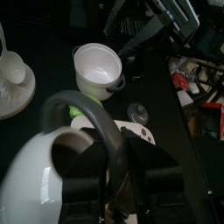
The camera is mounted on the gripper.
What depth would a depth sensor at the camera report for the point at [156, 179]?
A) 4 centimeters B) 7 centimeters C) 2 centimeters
B
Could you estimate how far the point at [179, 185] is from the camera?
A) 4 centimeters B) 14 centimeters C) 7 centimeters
C
